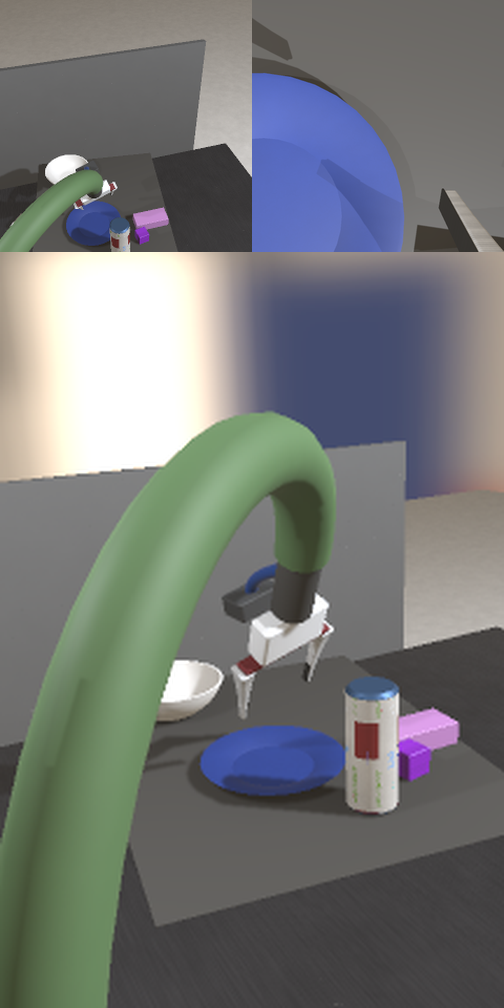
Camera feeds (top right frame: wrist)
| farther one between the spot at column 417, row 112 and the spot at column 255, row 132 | The spot at column 417, row 112. |
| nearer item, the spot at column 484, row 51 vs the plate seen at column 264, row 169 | The plate seen at column 264, row 169. |
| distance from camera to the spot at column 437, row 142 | 8.0 in. |
